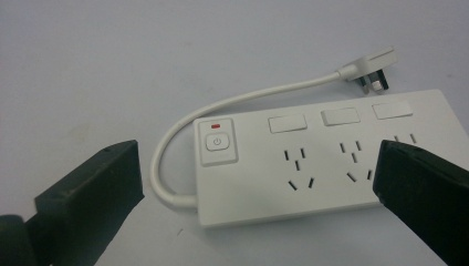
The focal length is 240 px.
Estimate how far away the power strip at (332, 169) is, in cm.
19.0
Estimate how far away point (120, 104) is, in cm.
23.9
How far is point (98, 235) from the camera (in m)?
0.068
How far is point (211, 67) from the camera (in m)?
0.254
